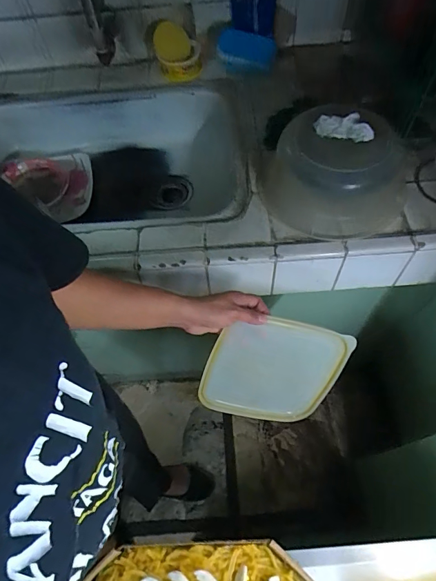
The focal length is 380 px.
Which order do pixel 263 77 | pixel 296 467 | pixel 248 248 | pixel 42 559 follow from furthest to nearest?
pixel 296 467 → pixel 263 77 → pixel 248 248 → pixel 42 559

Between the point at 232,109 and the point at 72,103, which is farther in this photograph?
the point at 72,103

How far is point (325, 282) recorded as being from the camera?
2.211 feet

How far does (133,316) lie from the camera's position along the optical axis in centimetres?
49.8

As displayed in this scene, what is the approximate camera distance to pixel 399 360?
41.30 inches

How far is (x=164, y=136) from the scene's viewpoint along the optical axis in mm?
995

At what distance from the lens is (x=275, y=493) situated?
1.17 m

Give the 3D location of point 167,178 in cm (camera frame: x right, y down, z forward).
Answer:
(-12.2, -27.4, 93.9)

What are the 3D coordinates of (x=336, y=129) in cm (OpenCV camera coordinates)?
(18.2, -24.8, 59.0)

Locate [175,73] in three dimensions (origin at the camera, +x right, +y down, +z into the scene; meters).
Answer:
(-0.100, -0.514, 0.909)

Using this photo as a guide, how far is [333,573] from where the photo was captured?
1.568ft

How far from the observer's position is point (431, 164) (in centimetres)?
64.5

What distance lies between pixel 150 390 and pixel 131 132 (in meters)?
0.83

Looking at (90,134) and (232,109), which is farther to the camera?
(90,134)

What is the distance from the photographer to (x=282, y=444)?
1.22m

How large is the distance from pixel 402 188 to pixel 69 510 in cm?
68.0

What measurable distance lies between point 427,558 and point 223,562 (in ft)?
0.85

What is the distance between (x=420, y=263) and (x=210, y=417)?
2.846 ft

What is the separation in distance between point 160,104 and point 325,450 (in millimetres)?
1092

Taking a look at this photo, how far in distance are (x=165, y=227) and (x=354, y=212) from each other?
31.6 centimetres

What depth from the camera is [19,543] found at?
233 mm

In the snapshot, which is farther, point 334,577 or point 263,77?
point 263,77

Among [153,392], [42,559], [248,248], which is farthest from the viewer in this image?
[153,392]
